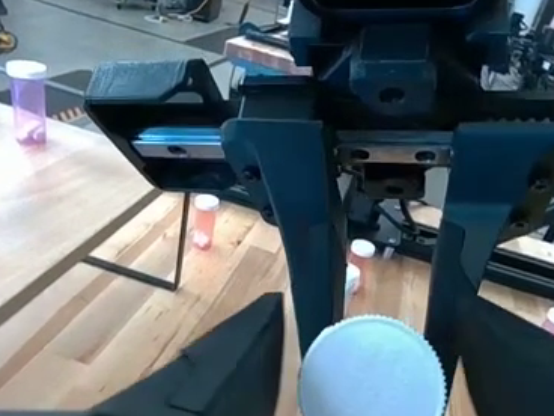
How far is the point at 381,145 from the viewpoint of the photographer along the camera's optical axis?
0.152 meters

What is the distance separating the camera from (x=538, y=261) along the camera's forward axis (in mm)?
672

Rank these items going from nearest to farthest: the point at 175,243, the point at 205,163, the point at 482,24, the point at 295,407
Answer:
the point at 482,24, the point at 205,163, the point at 295,407, the point at 175,243

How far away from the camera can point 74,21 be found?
470.0 centimetres

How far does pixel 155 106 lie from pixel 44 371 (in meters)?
0.333

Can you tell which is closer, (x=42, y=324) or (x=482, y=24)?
(x=482, y=24)

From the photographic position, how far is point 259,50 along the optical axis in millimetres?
1698

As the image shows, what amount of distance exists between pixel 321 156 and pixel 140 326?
1.252ft

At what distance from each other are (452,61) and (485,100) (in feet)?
0.051

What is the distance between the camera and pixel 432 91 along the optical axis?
0.431 feet

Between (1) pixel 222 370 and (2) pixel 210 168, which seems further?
(2) pixel 210 168

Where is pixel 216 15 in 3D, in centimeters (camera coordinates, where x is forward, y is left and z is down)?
(582.0, 67.9, -219.8)

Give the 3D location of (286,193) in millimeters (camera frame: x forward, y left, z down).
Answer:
(149, -3, -4)

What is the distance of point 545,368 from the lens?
6.7cm

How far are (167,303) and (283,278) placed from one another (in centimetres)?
13.9

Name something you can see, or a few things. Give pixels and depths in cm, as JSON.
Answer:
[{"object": "white cap", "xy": [369, 388], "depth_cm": 8.6}]

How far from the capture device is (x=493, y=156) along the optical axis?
132 millimetres

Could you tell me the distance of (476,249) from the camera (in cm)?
13.3
